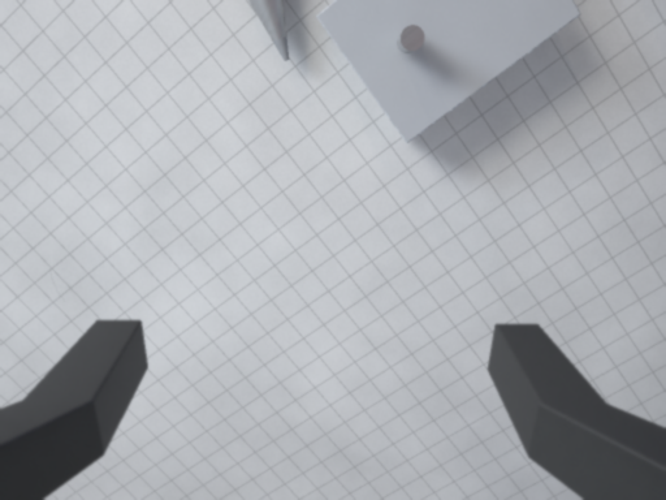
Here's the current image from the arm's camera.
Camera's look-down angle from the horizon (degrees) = 72°
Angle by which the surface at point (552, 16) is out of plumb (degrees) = 90°
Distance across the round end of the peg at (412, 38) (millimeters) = 7 millimeters
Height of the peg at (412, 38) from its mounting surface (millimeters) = 18 millimeters
